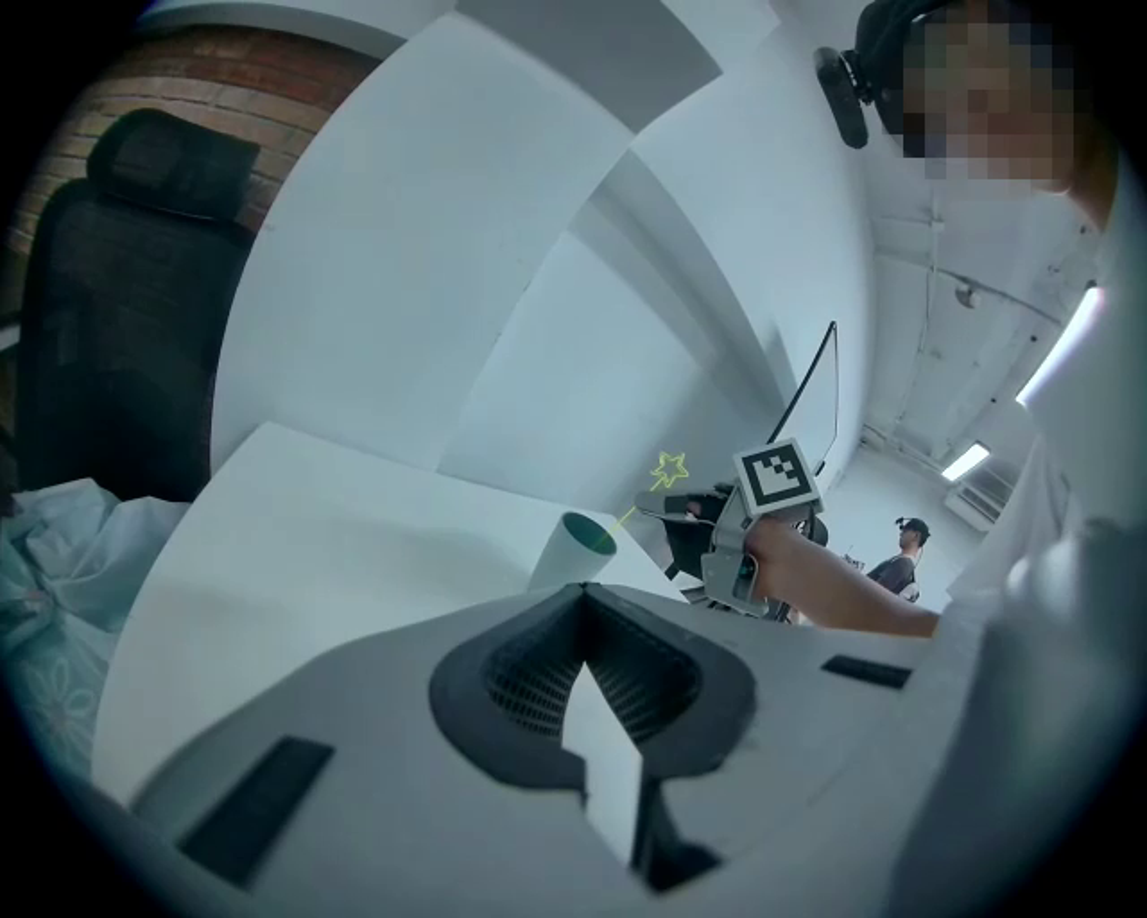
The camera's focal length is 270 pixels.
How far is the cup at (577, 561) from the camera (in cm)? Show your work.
Real span ~ 6.9 cm
Opposite edges: (545, 545), (598, 572)
Span in pixels = sqrt((598 - 545)**2 + (572 - 545)**2) = 59 px
Distance = focal length * real span / span in pixels = 270 * 6.9 / 59 = 31.6 cm
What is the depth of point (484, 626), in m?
0.067
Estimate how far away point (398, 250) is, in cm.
27.9
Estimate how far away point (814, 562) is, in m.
0.184
